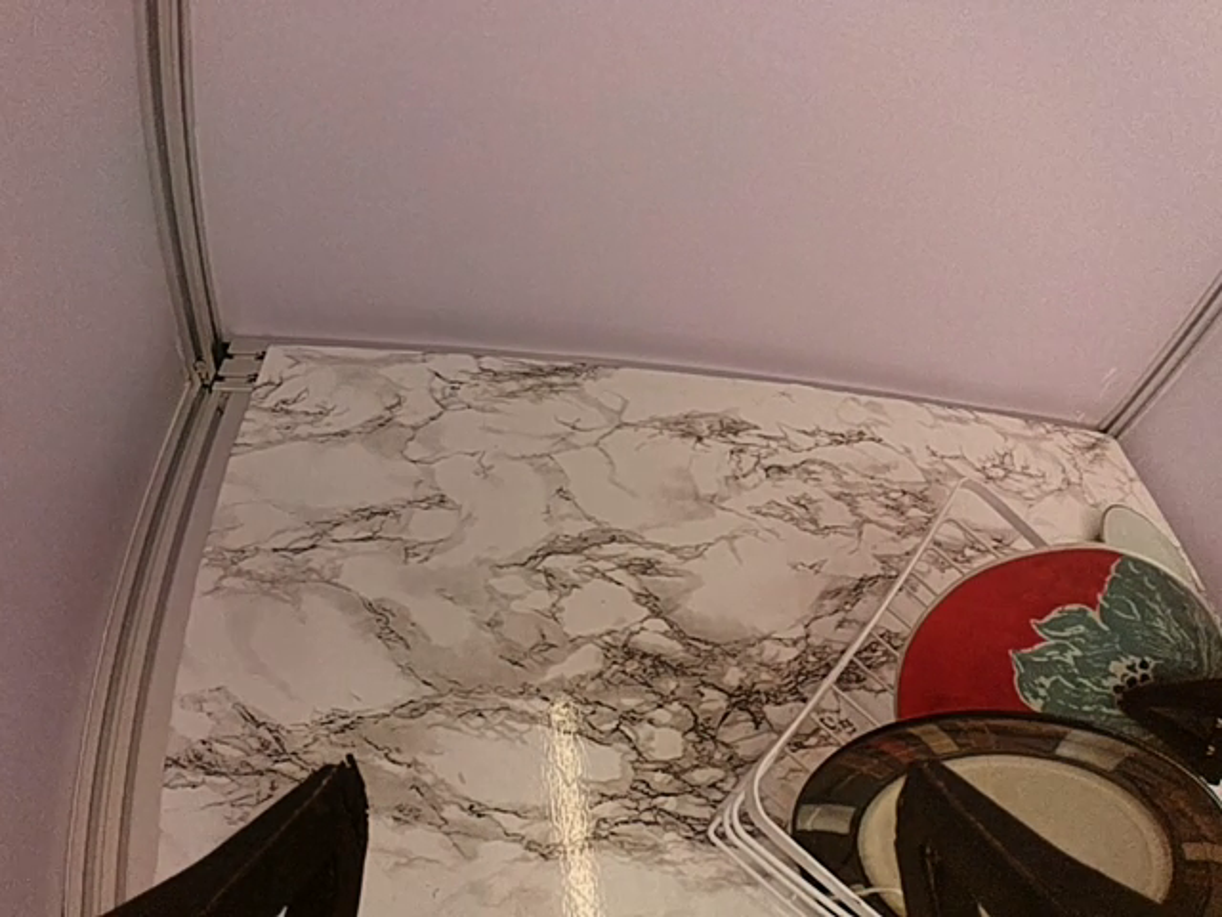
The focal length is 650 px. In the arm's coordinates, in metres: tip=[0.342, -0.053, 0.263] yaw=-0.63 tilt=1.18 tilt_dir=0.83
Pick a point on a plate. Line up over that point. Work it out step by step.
Plate: pixel (1110, 801)
Spot straight below the gripper: (506, 899)
Gap right in the picture ≈ 0.207 m
Gap up in the picture ≈ 0.001 m
Picture right, in the arm's axes = (cos(yaw), sin(yaw)) = (cos(-0.63), sin(-0.63)) = (0.808, -0.589)
Picture up, in the arm's axes = (-sin(yaw), cos(yaw)) = (0.589, 0.808)
Move = gap right * picture right + gap up * picture up = 0.207 * (0.808, -0.589) + 0.001 * (0.589, 0.808) = (0.168, -0.121) m
Goal = tip + move = (0.342, -0.053) + (0.168, -0.121) = (0.510, -0.174) m
Distance to move = sqrt(0.168^2 + (-0.121)^2) = 0.207 m
Lined up before the move (within 0.02 m)? 0.207 >= 0.02, so no
